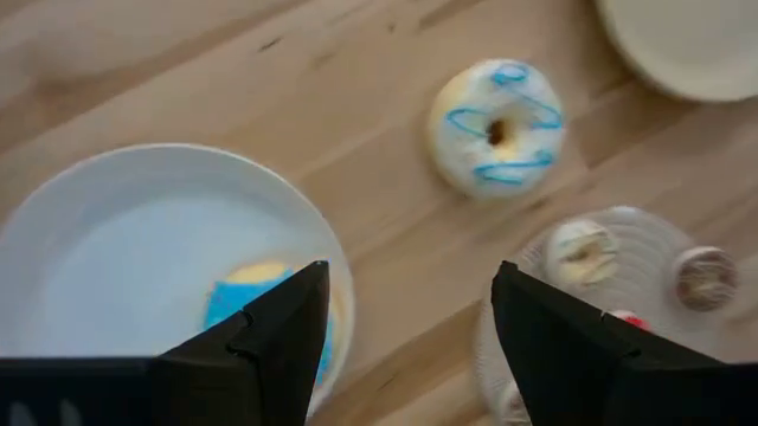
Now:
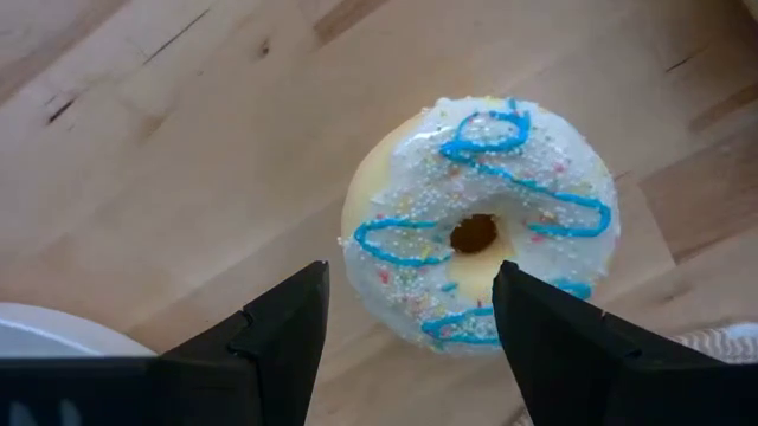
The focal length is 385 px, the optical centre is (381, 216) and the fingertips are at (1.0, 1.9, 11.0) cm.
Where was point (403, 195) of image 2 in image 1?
[473, 97]
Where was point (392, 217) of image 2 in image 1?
[467, 107]
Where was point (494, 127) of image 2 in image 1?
[514, 70]
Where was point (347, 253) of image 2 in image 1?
[439, 127]
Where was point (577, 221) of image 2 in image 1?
[548, 119]
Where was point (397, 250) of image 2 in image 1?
[467, 124]
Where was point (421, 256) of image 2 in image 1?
[477, 129]
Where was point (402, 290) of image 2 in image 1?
[467, 147]
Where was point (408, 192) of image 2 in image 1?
[475, 96]
